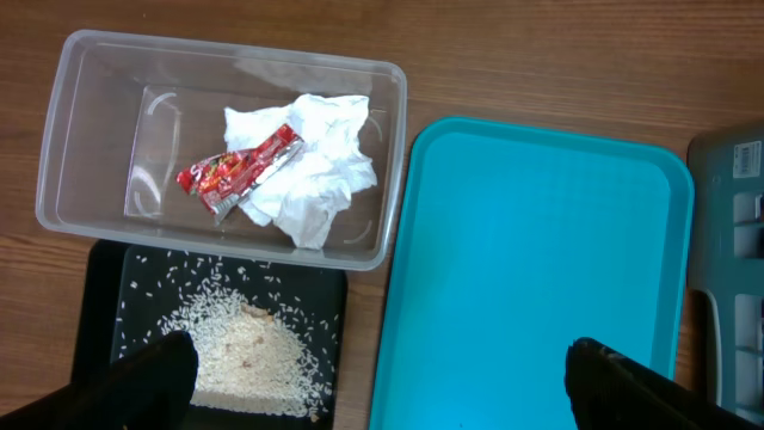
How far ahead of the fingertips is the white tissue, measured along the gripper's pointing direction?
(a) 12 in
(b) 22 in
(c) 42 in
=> (a)
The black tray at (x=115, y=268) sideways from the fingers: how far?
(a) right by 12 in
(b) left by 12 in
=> (b)
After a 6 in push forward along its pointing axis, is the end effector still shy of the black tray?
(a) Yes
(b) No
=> (a)
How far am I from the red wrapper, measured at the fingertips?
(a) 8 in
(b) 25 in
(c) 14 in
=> (c)
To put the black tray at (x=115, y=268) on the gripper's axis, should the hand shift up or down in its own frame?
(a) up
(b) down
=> (b)
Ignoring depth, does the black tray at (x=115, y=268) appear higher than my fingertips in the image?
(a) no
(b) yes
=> (b)
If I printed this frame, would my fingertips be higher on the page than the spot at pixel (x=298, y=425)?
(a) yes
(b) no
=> (a)
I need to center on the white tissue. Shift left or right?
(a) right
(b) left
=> (b)
